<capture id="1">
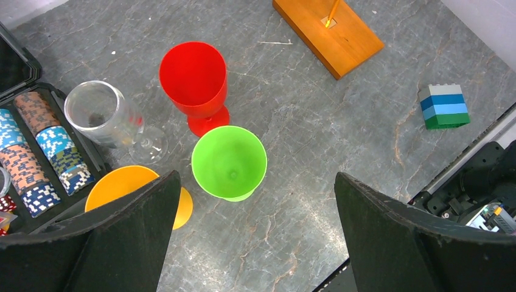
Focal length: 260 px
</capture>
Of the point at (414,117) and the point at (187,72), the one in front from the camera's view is the point at (187,72).
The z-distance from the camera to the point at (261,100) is 490mm.
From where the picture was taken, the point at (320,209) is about 449mm away.
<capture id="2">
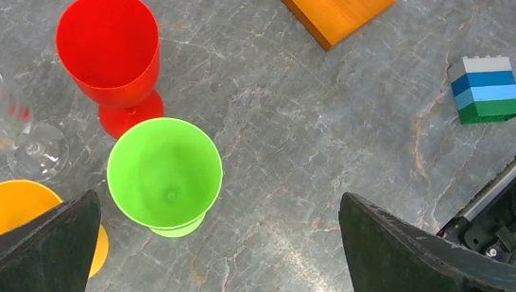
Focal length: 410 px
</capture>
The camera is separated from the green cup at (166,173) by 382mm.
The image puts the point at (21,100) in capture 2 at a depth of 315mm.
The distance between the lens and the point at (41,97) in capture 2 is 455mm.
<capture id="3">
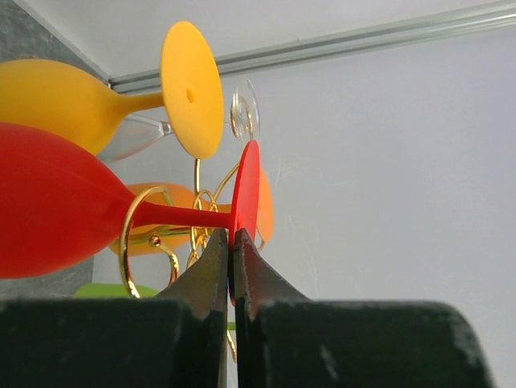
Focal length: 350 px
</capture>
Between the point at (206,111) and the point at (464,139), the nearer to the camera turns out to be the point at (206,111).
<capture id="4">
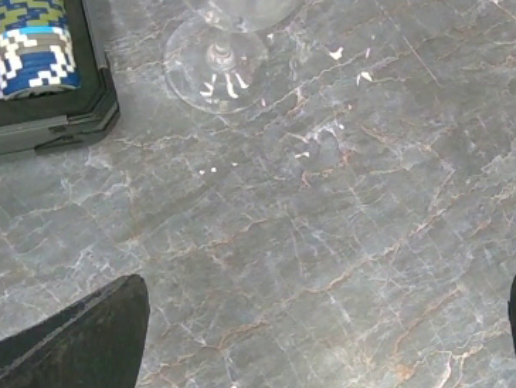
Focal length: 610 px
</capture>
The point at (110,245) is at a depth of 372mm.
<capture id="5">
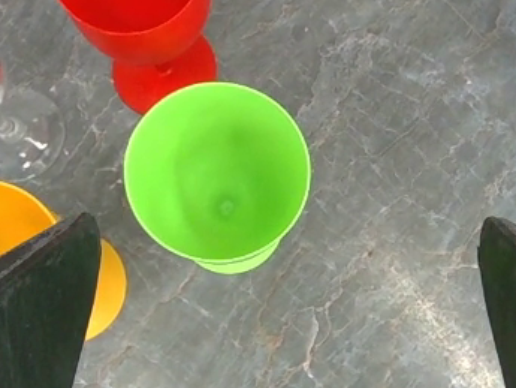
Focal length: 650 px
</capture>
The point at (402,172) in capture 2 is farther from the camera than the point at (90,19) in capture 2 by 170mm.
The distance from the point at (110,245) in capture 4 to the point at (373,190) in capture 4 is 168mm.
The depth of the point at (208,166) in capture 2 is 326mm.
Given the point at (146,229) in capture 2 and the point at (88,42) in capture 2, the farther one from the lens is the point at (146,229) in capture 2.
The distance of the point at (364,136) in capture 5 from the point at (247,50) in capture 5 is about 108mm.
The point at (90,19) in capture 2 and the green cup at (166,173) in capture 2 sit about 151mm from each other.
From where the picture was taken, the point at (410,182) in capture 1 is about 472mm away.
